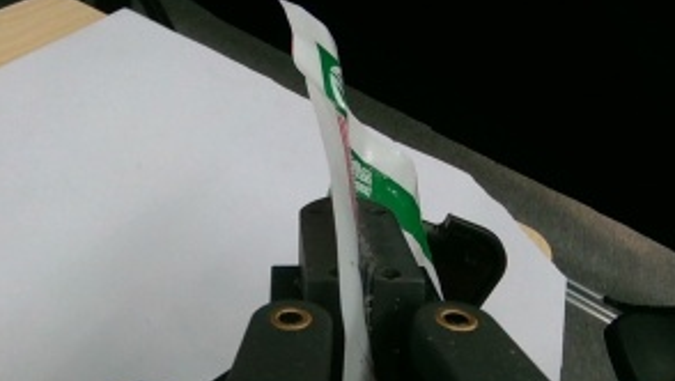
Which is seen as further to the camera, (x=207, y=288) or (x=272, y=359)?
(x=207, y=288)

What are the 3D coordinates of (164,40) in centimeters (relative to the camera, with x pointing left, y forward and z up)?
(17.6, 49.6, 15.2)

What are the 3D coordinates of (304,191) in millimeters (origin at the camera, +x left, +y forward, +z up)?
(28, 409, -1)

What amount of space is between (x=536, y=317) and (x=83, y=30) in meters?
0.479

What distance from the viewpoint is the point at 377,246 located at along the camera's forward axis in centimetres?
9.5

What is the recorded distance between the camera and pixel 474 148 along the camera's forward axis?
53.73 inches

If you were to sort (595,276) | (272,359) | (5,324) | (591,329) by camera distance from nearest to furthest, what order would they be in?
(272,359) → (5,324) → (591,329) → (595,276)

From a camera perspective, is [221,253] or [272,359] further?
[221,253]

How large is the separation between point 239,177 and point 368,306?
0.326 meters

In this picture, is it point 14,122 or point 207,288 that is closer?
point 207,288

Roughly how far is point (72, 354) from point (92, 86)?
24.8 centimetres

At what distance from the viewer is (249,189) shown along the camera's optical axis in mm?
392

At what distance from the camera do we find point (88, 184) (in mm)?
348

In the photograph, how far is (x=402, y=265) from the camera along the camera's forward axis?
0.089m

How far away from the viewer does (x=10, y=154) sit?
0.344 metres

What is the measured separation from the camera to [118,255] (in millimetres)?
316

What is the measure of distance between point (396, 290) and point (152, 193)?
314 millimetres

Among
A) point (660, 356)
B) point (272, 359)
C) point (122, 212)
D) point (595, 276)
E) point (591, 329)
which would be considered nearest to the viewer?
point (272, 359)

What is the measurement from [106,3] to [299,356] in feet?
5.501

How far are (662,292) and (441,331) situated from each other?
1723mm

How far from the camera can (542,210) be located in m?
1.592

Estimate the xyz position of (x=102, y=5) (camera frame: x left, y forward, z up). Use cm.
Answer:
(71.4, 147.0, 56.1)

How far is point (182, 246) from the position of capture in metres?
0.338
